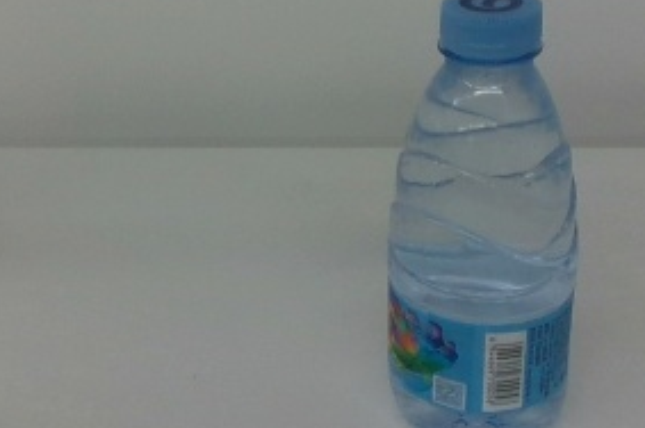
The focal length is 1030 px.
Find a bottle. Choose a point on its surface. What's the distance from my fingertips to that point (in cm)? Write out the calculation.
Where the fingertips would meet: pixel (333, 398), depth ≈ 11.9 cm
Bottle: pixel (484, 212), depth ≈ 33.4 cm
Ahead = object depth - fingertip depth = 33.4 - 11.9 = 21.5 cm
Right of the fingertips ≈ 6.1 cm
Down from the fingertips ≈ -0.3 cm
Total distance = √(ahead² + right² + down²) = √(21.5² + 6.1² + (-0.3)²) = 22.4 cm
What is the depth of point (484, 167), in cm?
33.1
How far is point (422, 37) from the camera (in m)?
0.64
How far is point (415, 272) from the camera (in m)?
0.35
